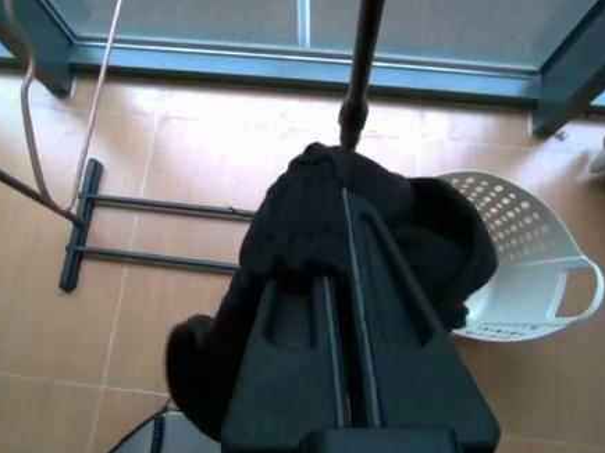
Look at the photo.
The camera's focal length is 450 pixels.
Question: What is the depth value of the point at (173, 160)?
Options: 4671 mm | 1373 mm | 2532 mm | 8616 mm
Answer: 1373 mm

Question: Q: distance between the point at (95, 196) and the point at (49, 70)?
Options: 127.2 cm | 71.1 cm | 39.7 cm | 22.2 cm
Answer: 39.7 cm

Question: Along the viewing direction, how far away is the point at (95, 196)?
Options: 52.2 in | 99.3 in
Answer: 52.2 in

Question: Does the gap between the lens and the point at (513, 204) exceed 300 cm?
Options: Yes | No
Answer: No

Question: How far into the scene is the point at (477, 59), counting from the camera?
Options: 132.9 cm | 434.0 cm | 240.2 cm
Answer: 132.9 cm

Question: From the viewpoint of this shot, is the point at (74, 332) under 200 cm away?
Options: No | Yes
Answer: Yes

